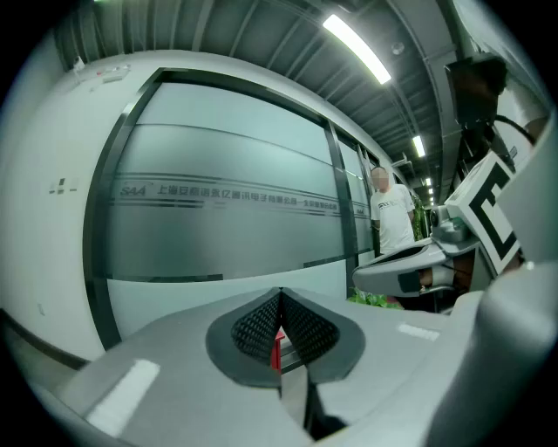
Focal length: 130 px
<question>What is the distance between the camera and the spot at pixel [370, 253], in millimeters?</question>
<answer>Roughly 1569 millimeters.</answer>
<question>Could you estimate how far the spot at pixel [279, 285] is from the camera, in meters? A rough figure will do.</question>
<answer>Roughly 0.89 meters.</answer>
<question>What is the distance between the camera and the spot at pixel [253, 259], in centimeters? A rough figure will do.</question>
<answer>Roughly 84 centimeters.</answer>
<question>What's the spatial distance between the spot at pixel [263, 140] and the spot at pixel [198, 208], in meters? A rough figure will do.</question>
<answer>Roughly 0.78 meters.</answer>
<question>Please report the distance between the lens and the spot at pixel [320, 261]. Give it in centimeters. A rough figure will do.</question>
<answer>Roughly 111 centimeters.</answer>
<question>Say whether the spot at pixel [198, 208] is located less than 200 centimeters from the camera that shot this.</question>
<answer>Yes.</answer>
